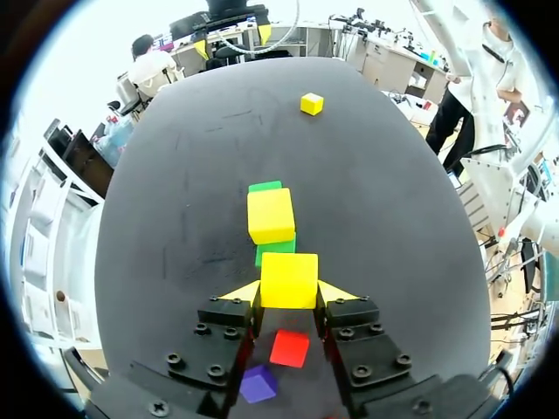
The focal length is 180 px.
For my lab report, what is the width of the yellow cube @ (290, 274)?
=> Approx. 33 millimeters.
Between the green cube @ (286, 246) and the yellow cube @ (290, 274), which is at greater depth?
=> The green cube.
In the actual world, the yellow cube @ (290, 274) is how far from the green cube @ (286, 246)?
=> Approx. 41 millimeters.
